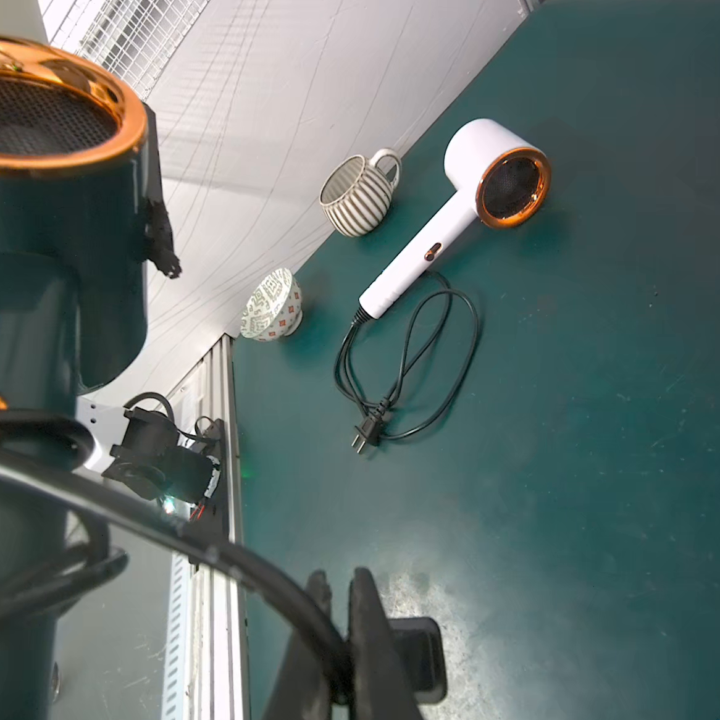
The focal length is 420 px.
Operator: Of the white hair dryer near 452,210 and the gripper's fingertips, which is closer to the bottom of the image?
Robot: the gripper's fingertips
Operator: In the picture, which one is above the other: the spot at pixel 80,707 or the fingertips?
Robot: the fingertips
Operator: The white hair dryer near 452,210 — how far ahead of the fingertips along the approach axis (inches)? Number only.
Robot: 16.8
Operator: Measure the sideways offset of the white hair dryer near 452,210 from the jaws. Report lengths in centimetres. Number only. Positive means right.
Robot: +13.1
